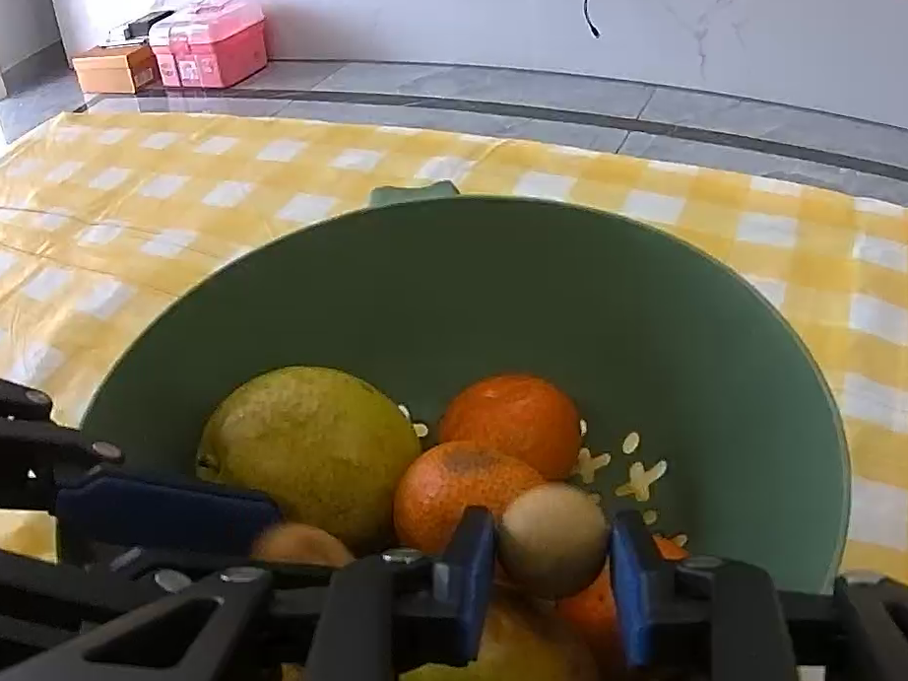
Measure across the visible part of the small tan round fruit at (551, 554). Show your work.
True span: about 2.3 cm
Endpoints: (547, 598), (558, 484)
Apparent span = sqrt((558 - 547)^2 + (598 - 484)^2) = 115 px
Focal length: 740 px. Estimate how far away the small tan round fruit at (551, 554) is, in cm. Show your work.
Distance = focal length * true span / apparent span = 740 * 2.3 / 115 = 14.8 cm
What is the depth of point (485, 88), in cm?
156.3
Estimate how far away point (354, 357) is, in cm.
24.7
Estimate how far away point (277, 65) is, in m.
1.79
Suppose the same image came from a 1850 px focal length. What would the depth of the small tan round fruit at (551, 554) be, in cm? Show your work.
Distance = focal length * true span / apparent span = 1850 * 2.3 / 115 = 37.0 cm
